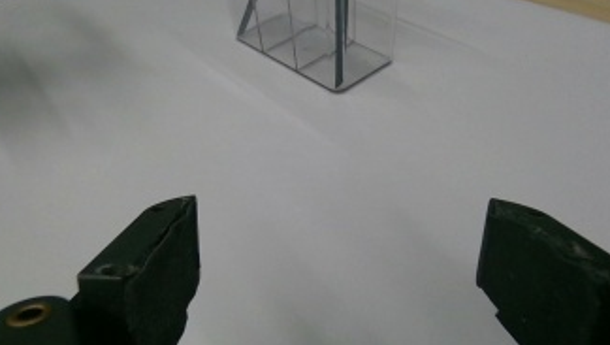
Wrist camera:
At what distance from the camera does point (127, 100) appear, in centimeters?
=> 29.9 cm
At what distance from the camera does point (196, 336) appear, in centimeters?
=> 16.9 cm
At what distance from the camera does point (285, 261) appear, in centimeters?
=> 19.2 cm
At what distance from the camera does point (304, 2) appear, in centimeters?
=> 25.1 cm
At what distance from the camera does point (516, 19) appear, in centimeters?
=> 33.0 cm
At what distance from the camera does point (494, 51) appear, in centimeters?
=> 30.1 cm
